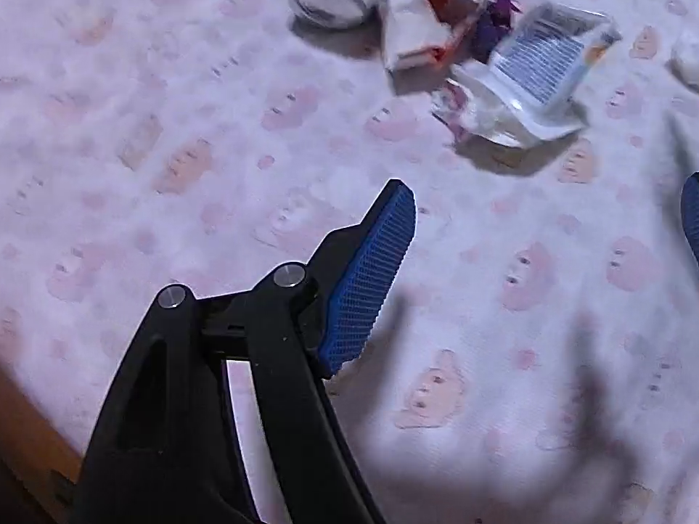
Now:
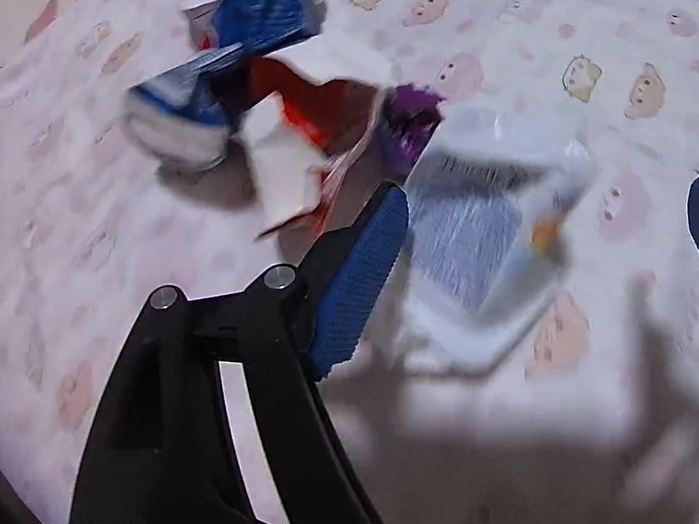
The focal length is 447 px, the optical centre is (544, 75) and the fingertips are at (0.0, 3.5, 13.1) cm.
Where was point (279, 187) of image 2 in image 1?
[409, 37]
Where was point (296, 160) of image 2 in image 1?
[425, 23]
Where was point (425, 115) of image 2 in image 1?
[507, 18]
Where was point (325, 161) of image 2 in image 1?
[447, 27]
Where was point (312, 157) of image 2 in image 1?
[436, 24]
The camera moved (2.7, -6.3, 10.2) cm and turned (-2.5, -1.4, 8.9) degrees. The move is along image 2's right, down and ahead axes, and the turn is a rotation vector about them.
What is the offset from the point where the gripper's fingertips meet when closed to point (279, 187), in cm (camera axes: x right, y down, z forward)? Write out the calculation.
In image 1: (409, 37)
Lens distortion: too large to triangulate
Depth ≈ 14.3 cm
Right of the camera ≈ -10.0 cm
Down from the camera ≈ 4.2 cm
From the fingertips = (right, down, depth) − fingertips = (-10.0, 4.2, 14.3) − (0.0, 3.5, 13.1) = (-10.0, 0.7, 1.2) cm
If I closed now, would that point be between the fingertips? no
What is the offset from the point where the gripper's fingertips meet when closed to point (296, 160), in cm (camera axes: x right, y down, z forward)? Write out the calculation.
In image 1: (425, 23)
Lens distortion: too large to triangulate
Depth ≈ 14.6 cm
Right of the camera ≈ -9.2 cm
Down from the camera ≈ 3.2 cm
From the fingertips = (right, down, depth) − fingertips = (-9.2, 3.2, 14.6) − (0.0, 3.5, 13.1) = (-9.2, -0.3, 1.5) cm
If I closed now, would that point be between the fingertips? no
